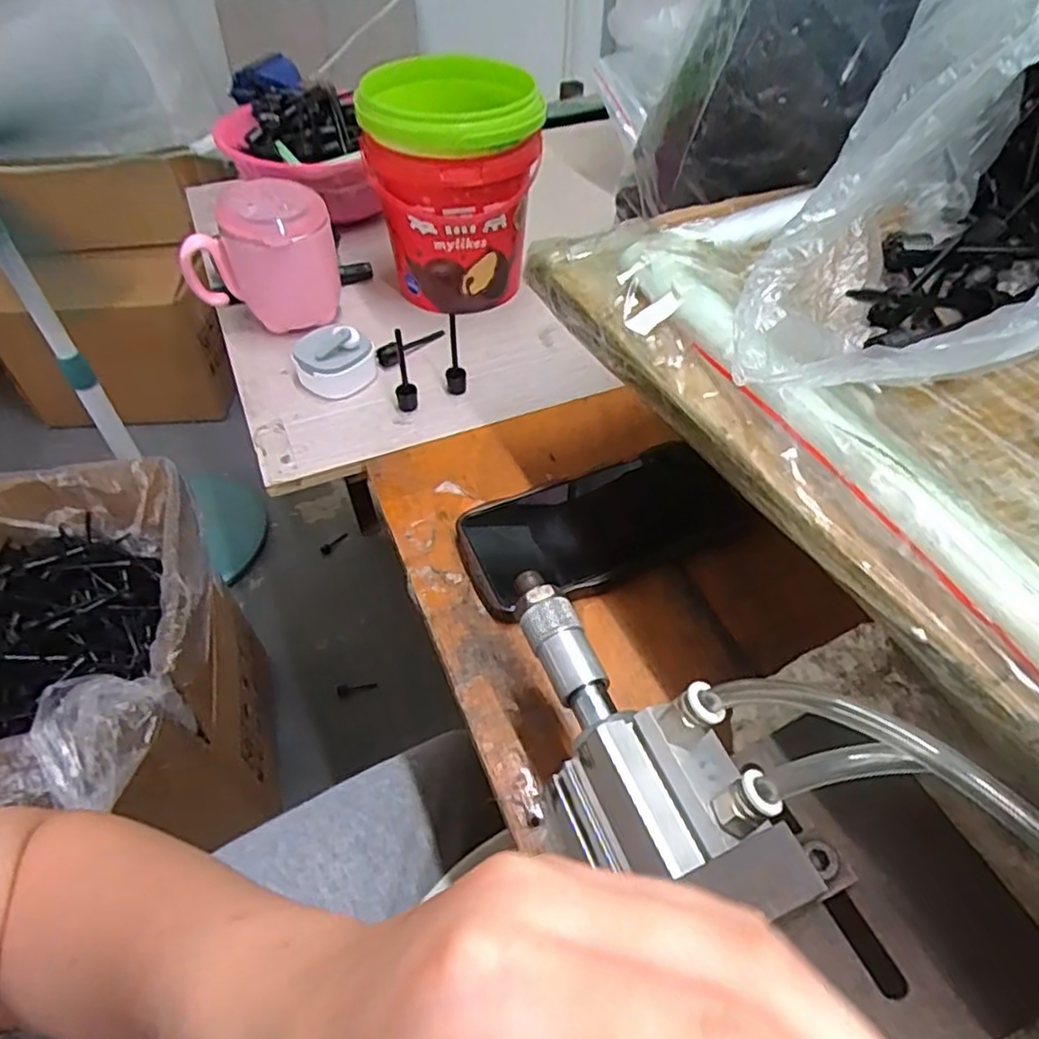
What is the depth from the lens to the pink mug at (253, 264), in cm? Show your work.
Edges: (178, 256), (337, 256)
Actual size across the view ≈ 12.5 cm
Apparent size = 337 − 178 = 159 px
Focal length ≈ 670 px
Distance = focal length × actual size / apparent size = 670 × 12.5 / 159 = 52.7 cm
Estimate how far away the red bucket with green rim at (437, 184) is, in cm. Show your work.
Edges: (449, 53), (450, 315)
Actual size across the view ≈ 21.3 cm
Apparent size = √((450 − 449)² + (315 − 53)²) = 262 px
Distance = focal length × actual size / apparent size = 670 × 21.3 / 262 = 54.5 cm
